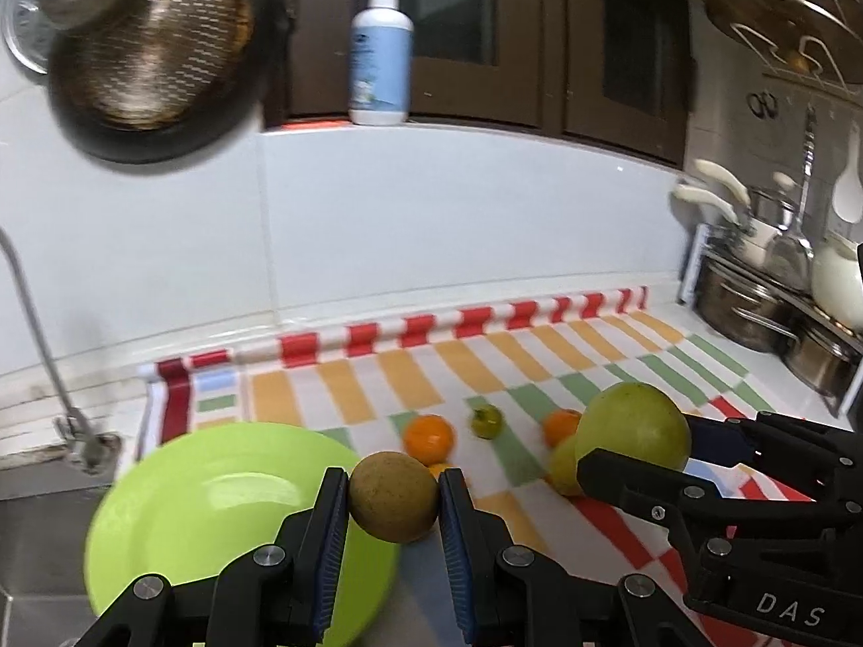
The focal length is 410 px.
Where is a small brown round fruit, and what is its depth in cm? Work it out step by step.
Location: (391, 489)
Endpoints: (393, 451), (393, 542)
Apparent size = 542 - 451 = 91 px
Physical size: about 2.6 cm
Distance from the camera = focal length * physical size / apparent size = 410 * 2.6 / 91 = 11.7 cm
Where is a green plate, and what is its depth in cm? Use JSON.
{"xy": [211, 495], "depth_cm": 27.8}
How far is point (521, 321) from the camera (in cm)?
51.3
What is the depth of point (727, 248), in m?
0.535
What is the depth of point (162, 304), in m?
0.366
